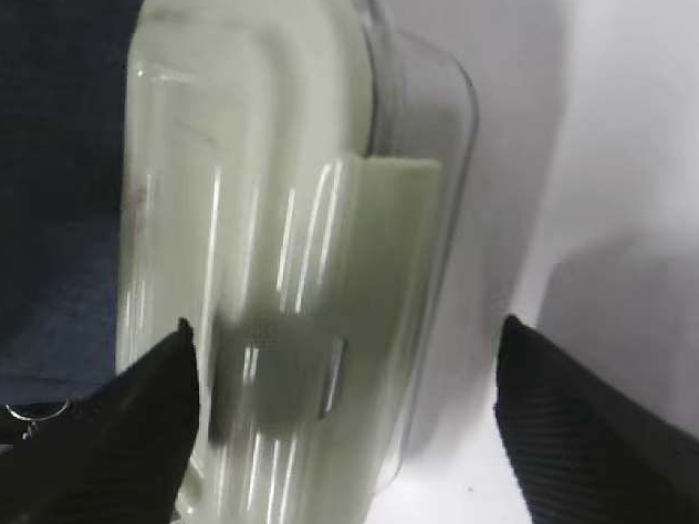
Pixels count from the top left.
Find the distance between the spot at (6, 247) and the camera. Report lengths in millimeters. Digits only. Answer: 184
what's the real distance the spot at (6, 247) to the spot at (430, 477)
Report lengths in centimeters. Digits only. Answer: 15.6
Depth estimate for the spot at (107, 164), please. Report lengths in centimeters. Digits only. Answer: 19.3
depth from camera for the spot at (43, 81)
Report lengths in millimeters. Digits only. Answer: 176
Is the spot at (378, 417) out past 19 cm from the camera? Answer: No.
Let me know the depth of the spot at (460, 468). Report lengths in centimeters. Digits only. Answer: 15.1
